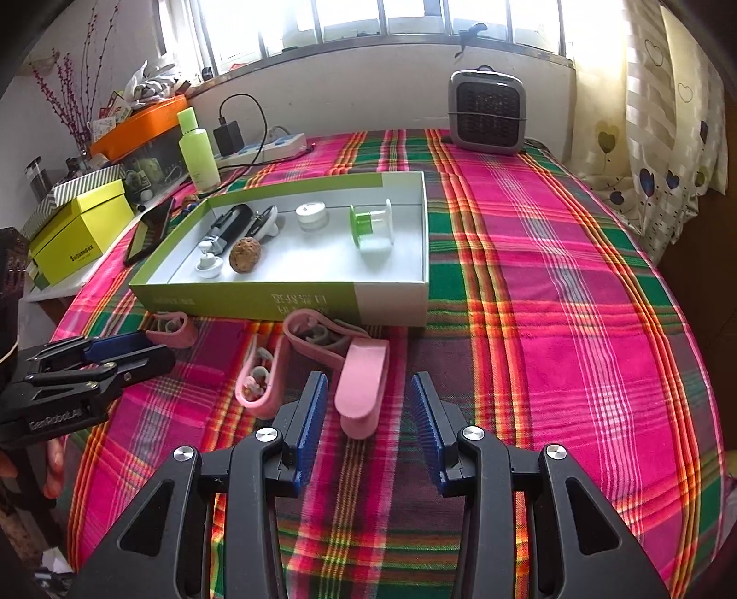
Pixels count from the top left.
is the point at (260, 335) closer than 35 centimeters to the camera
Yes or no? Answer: Yes
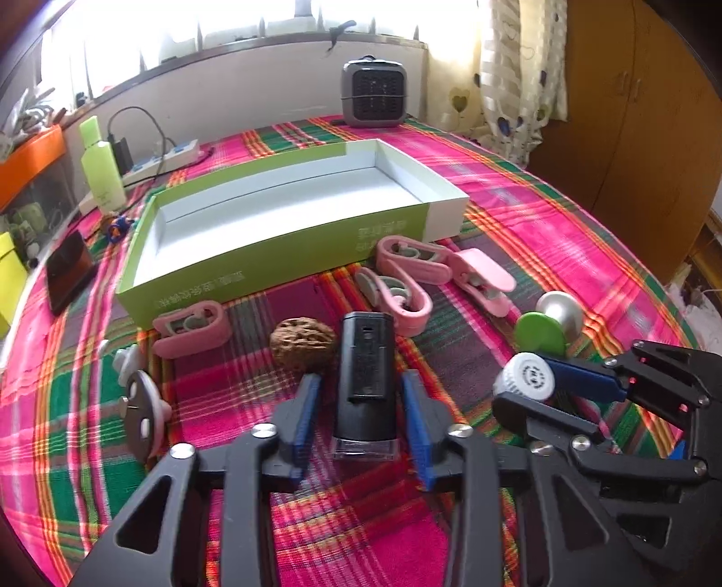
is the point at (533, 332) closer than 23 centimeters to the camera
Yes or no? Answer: Yes
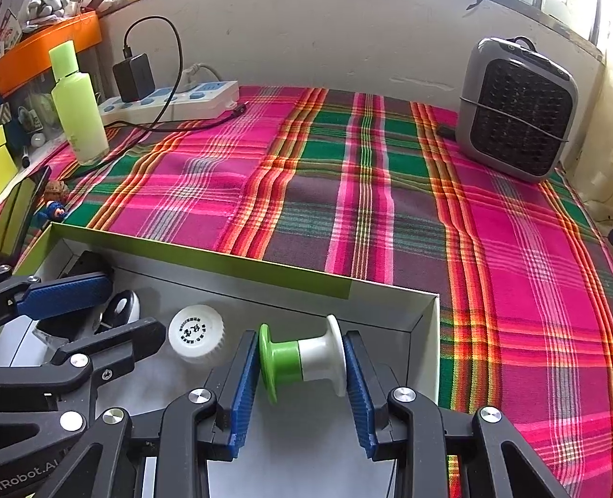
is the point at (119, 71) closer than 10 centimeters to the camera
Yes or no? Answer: No
